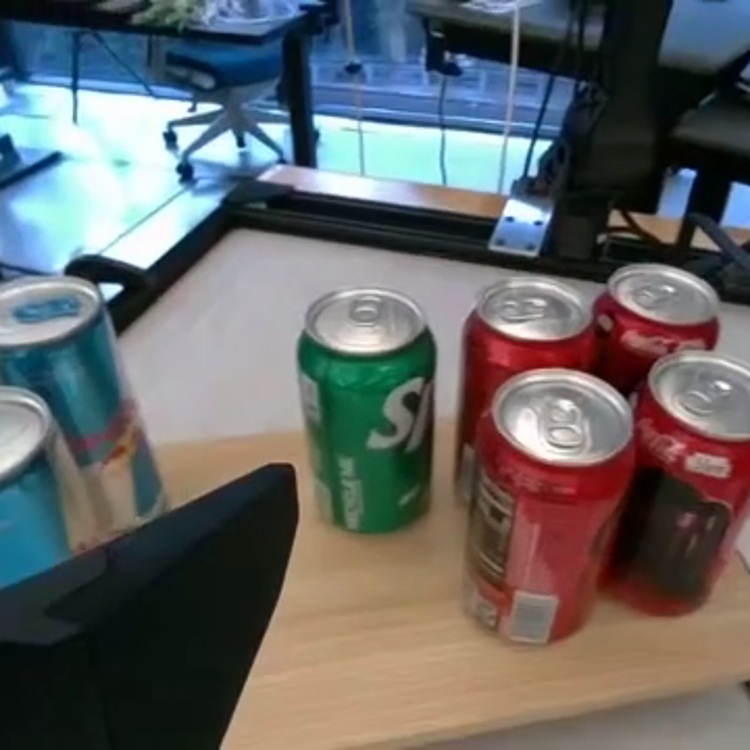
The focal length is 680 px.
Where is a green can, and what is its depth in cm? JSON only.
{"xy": [365, 409], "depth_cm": 29.4}
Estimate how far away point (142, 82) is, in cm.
336.2
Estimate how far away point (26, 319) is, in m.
0.272
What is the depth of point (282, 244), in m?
0.692
